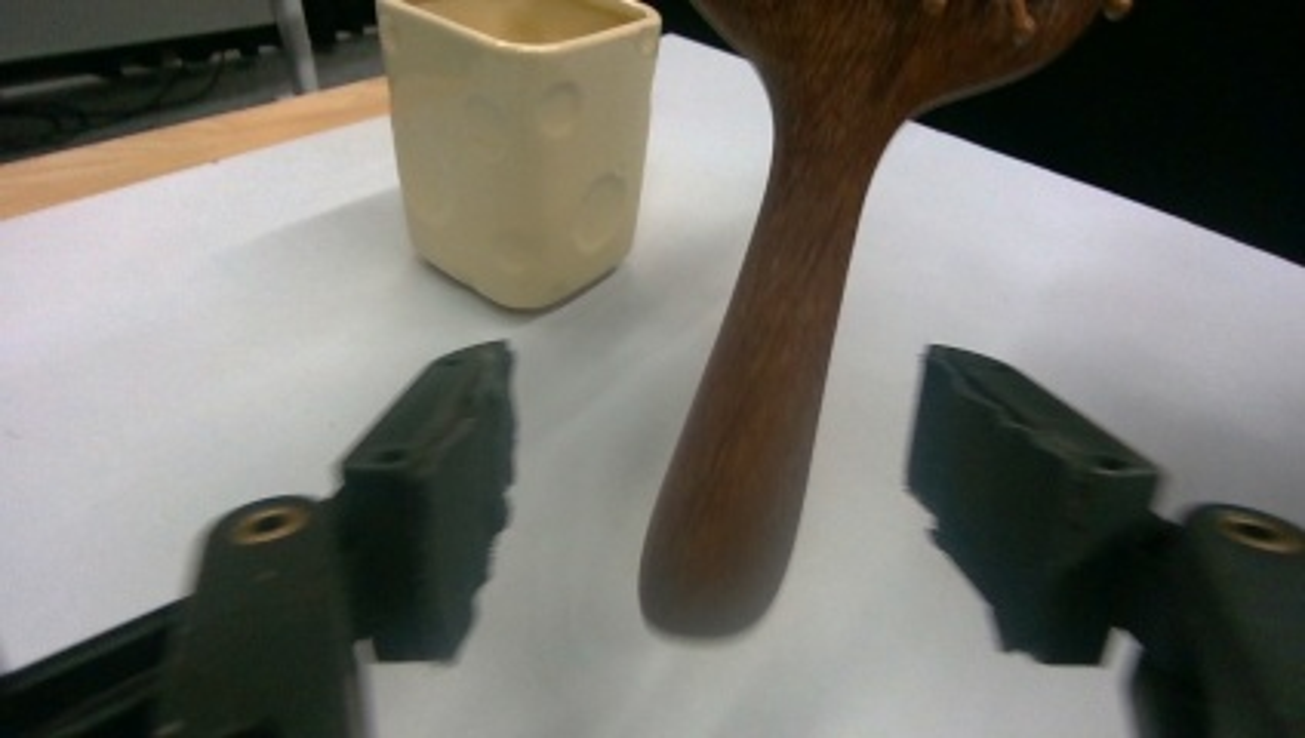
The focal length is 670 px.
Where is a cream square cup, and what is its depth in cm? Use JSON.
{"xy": [521, 139], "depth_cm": 22.4}
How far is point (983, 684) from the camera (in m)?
0.19
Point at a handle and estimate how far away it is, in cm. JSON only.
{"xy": [761, 382], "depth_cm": 12.1}
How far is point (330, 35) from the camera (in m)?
2.05
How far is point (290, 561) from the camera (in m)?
0.06
